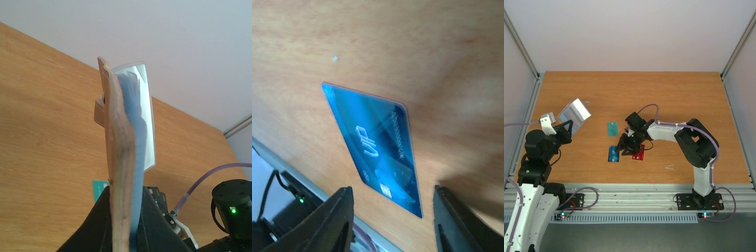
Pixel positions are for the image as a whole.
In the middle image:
Aligning the claw with the blue card seen at (378, 149) in the end effector's frame takes 8 millimeters left and 11 millimeters up.
For the fingertips to be even with the blue card seen at (378, 149), the arm must advance 23 millimeters.
